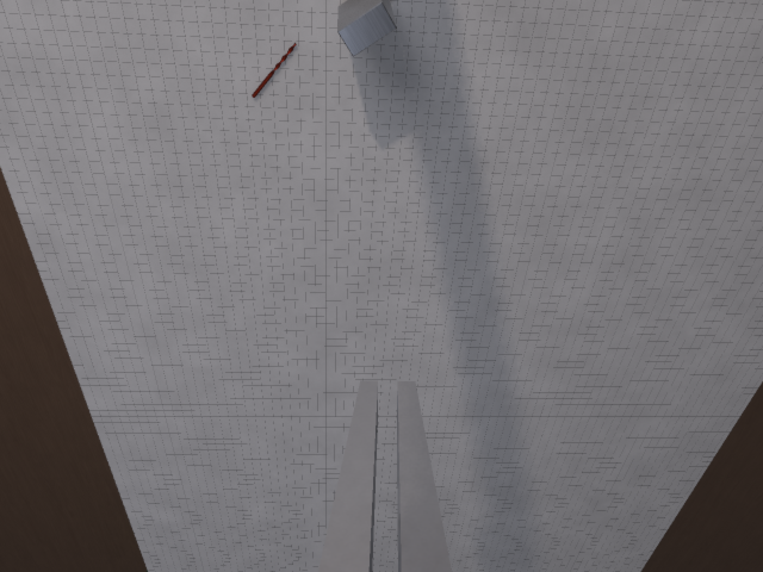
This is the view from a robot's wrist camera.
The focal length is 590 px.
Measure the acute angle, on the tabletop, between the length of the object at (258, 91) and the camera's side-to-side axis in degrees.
47 deg
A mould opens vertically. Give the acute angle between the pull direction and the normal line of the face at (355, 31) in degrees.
0 deg
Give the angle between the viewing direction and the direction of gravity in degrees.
38 deg
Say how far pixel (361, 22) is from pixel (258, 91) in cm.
14.4 cm
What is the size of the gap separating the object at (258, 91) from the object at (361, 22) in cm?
4.8 cm
